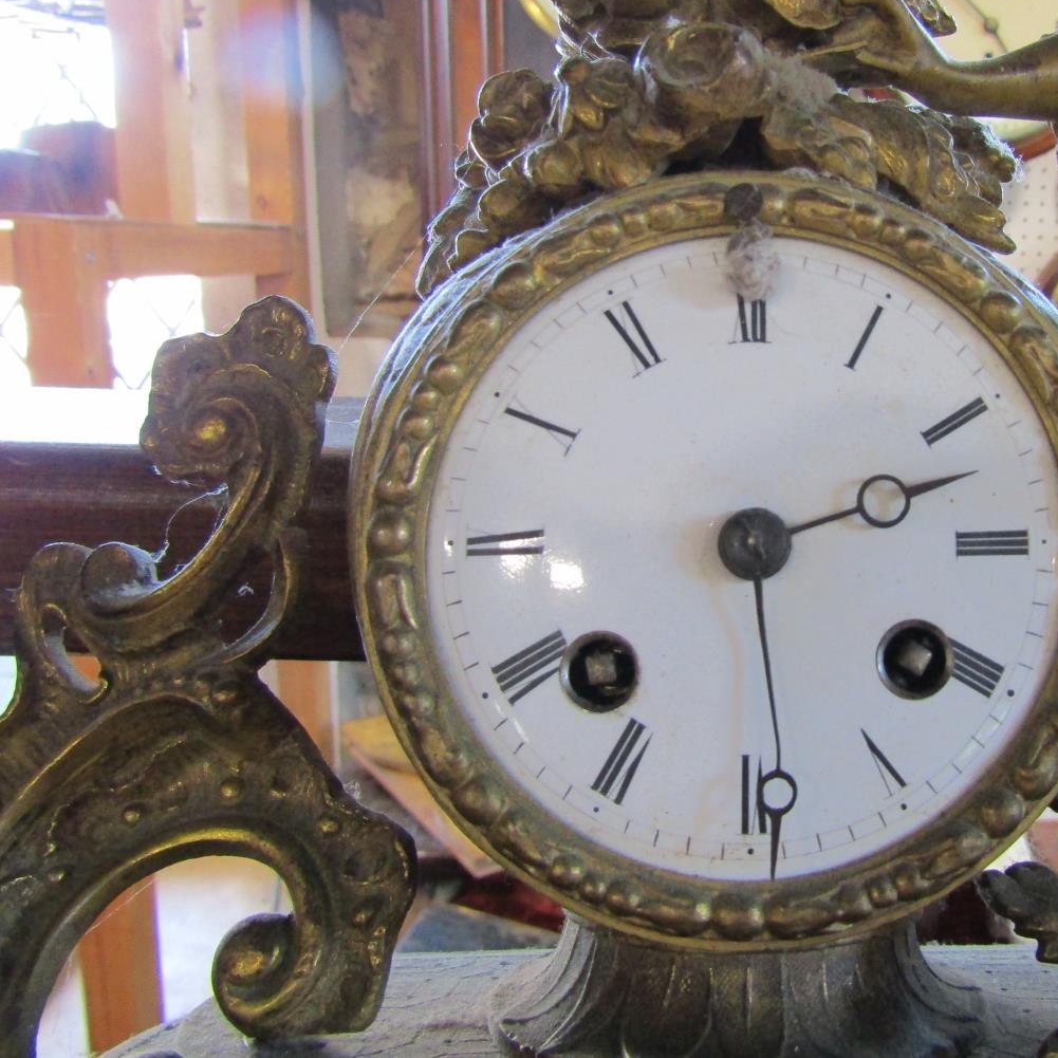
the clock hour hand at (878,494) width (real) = 0.008 m
